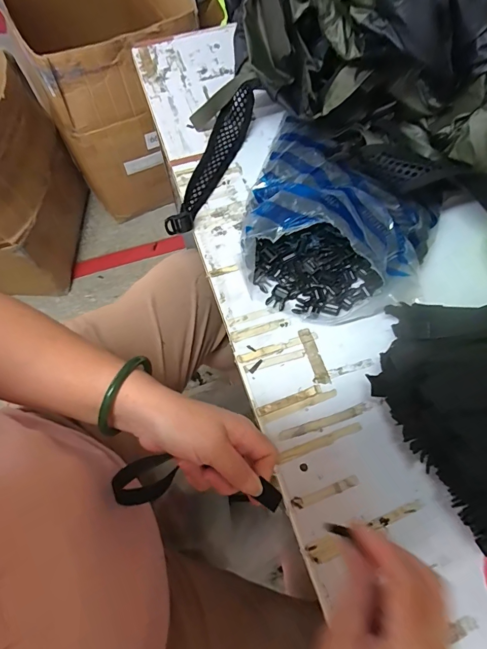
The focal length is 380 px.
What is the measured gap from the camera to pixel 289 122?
0.526 m

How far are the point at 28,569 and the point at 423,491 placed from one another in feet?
1.155

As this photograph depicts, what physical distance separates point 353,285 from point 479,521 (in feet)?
0.879

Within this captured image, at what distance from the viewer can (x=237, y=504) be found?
0.941 meters

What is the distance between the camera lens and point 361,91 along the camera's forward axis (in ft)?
1.313

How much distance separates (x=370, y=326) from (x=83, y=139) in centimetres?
94.8

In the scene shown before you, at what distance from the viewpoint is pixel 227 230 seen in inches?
19.81

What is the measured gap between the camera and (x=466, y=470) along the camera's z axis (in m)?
0.302

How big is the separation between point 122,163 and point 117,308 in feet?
2.559

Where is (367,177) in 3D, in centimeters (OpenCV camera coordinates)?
(14.8, -17.6, 45.7)

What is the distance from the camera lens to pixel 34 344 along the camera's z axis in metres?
0.310

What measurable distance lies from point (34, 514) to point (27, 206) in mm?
986

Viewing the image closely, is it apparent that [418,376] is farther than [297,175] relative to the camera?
No

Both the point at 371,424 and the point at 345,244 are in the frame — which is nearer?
the point at 371,424

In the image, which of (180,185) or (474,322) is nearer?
(474,322)

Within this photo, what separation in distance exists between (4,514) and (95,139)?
1061 millimetres

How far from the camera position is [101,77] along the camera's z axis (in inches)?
36.29

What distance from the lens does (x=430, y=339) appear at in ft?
1.109

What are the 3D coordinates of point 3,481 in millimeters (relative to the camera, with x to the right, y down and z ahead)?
(-138, 91, 220)

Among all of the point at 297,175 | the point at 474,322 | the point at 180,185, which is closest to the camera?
the point at 474,322

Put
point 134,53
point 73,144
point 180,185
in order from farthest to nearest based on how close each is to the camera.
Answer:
point 73,144, point 134,53, point 180,185

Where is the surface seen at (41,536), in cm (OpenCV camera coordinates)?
(-12.3, 13.0, 23.3)

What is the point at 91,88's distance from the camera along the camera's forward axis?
0.936 metres
